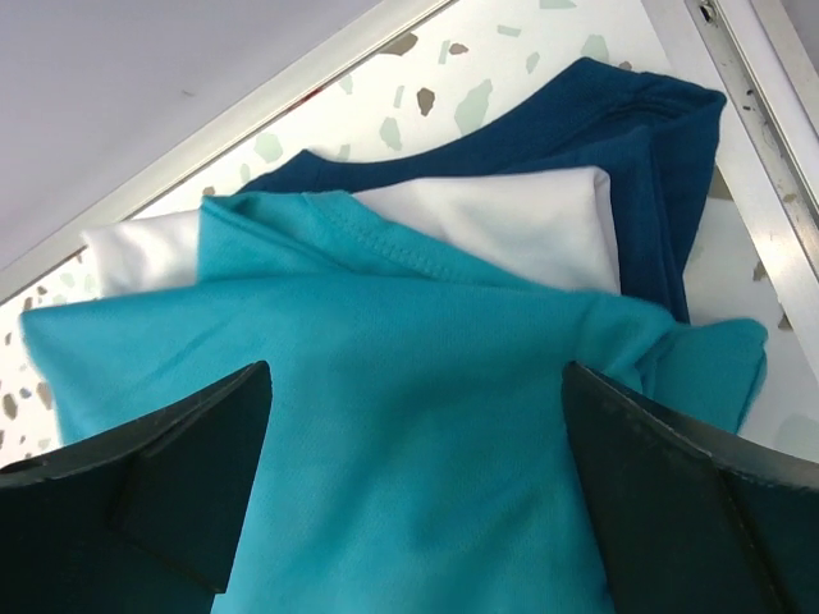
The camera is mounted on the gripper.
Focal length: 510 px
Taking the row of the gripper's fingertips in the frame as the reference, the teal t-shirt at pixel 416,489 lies below it.
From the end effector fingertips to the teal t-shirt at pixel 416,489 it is 4 cm.
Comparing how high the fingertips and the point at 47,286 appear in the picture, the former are lower.
